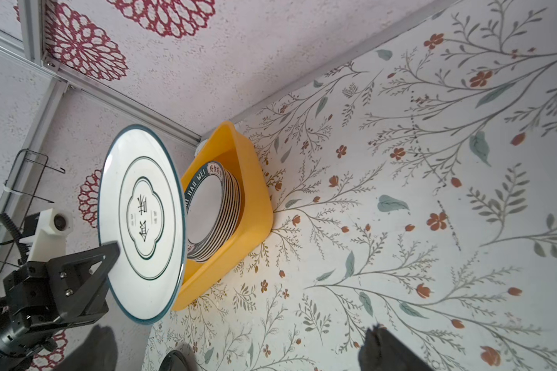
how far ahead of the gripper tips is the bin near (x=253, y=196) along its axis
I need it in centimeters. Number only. 27.4
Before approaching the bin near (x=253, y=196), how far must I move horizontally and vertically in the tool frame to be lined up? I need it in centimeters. right by 1.7, then down by 8.2
